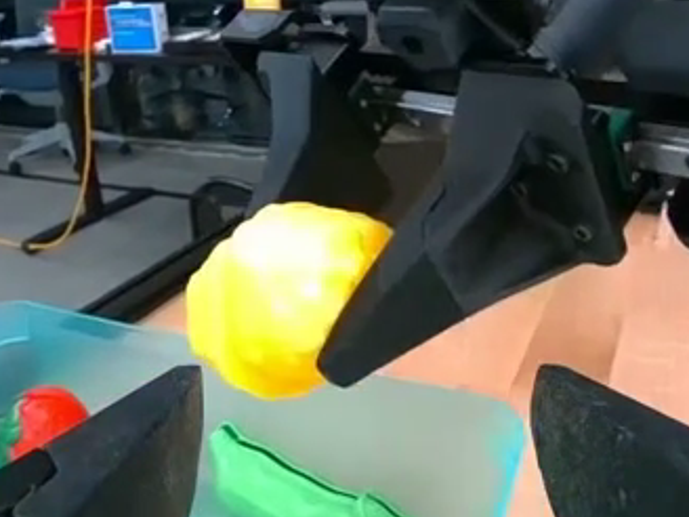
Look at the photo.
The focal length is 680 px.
To grasp the yellow lemon at (274, 284), the gripper must open about 36 mm.
The camera's distance to the yellow lemon at (274, 284) comes out to 162 mm.
